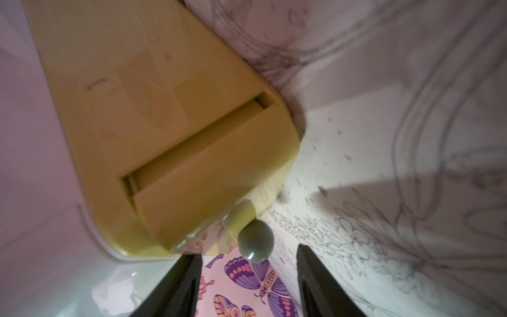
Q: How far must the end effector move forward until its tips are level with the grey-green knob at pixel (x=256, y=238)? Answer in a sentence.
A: The gripper's remaining advance to be level with the grey-green knob at pixel (x=256, y=238) is 31 mm.
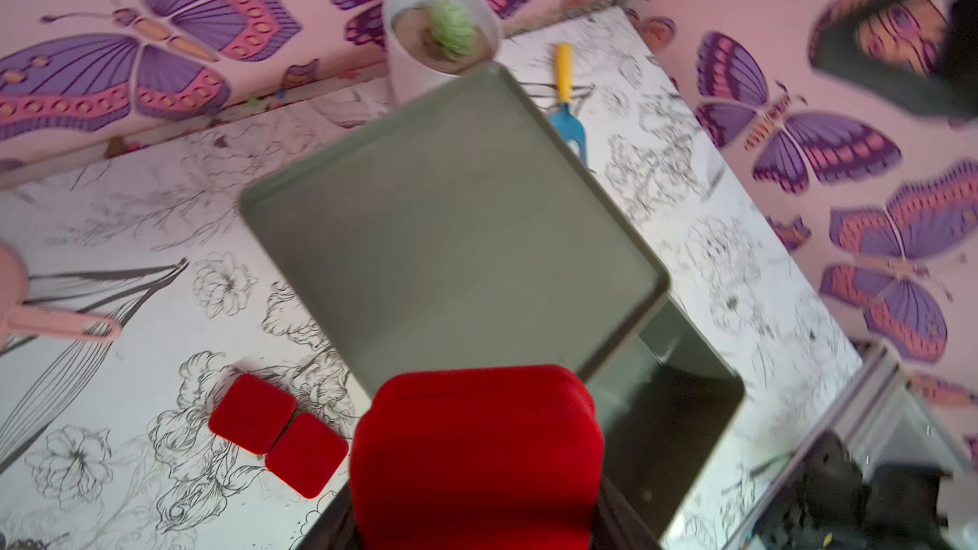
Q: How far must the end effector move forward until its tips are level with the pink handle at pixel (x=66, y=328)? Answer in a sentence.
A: The gripper's remaining advance to be level with the pink handle at pixel (x=66, y=328) is 211 mm.
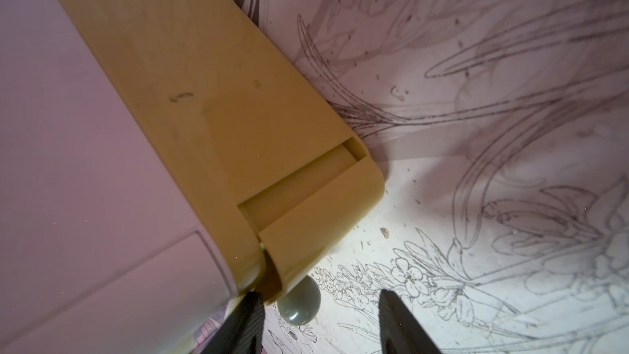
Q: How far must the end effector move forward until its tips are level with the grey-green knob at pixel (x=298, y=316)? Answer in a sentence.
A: The gripper's remaining advance to be level with the grey-green knob at pixel (x=298, y=316) is 33 mm.
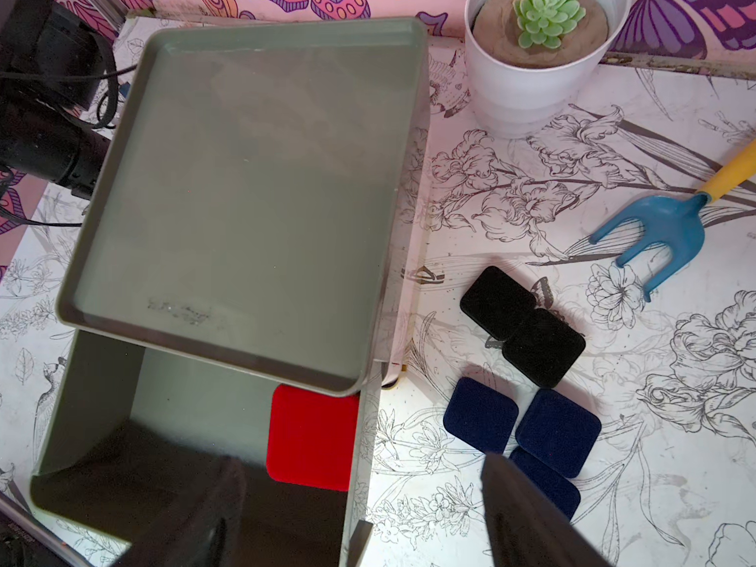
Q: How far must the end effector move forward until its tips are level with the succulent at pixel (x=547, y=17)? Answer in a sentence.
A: The gripper's remaining advance to be level with the succulent at pixel (x=547, y=17) is 279 mm.
